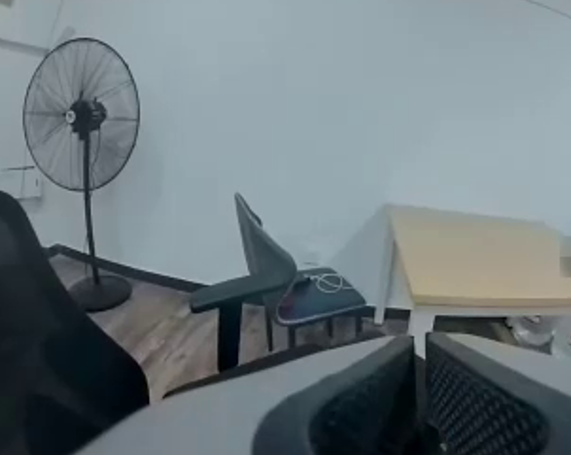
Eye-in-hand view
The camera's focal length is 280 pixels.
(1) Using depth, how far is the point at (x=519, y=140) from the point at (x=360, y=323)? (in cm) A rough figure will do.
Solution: approx. 135 cm
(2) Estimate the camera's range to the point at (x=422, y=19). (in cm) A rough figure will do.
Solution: approx. 115 cm
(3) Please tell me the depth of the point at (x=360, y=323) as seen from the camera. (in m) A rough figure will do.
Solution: approx. 1.34 m
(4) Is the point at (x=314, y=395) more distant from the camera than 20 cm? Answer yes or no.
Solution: no
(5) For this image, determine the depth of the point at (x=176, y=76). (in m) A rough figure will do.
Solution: approx. 1.64 m
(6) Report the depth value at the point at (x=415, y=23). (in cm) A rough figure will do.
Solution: approx. 117 cm
